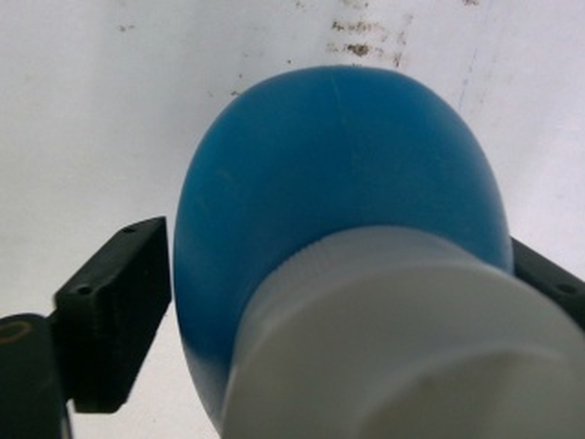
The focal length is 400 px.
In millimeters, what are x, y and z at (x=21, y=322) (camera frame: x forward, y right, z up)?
(77, -55, -21)

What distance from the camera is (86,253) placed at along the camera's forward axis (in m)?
0.217

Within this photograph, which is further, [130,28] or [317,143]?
[130,28]

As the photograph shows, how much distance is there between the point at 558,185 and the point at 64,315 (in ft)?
0.820

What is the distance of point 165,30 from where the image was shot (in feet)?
0.640

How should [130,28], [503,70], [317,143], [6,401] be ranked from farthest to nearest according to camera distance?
[503,70] > [130,28] > [317,143] > [6,401]

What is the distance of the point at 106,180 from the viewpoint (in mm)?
209

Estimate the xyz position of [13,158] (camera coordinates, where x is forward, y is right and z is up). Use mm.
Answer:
(202, -149, 33)

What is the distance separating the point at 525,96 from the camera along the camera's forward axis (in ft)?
0.715

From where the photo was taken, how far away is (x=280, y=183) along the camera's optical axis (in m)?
0.082

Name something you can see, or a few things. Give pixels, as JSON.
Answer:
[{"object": "white cap", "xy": [426, 348]}]

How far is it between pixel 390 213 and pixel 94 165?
179 millimetres

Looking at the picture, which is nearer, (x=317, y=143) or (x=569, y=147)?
(x=317, y=143)

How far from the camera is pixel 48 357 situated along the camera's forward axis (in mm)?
69

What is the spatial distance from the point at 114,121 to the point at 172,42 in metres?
0.051

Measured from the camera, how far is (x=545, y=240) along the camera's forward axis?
23.7 cm

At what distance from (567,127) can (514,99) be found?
1.34 inches

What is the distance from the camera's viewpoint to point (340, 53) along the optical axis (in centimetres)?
20.5
